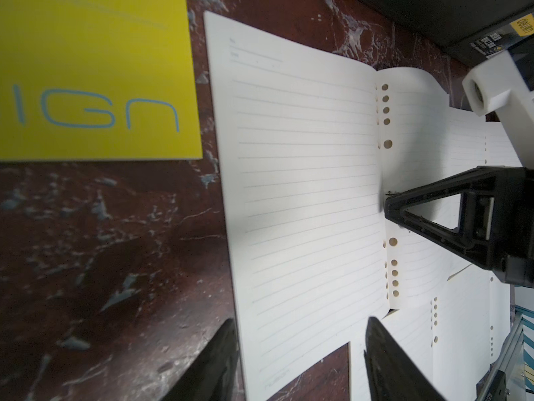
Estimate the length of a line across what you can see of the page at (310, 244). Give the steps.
Real span ≈ 21.3 cm
Edge pixels: (289, 41), (322, 357)
Apparent span = √((322 − 289)² + (357 − 41)²) = 318 px
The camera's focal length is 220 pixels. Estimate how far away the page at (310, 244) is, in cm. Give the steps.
Depth = focal length × real span ÷ apparent span = 220 × 21.3 ÷ 318 = 14.7 cm
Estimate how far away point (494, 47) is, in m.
0.276
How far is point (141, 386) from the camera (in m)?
0.104
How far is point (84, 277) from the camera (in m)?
0.092
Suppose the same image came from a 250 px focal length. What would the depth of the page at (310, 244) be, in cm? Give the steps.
Depth = focal length × real span ÷ apparent span = 250 × 21.3 ÷ 318 = 16.7 cm
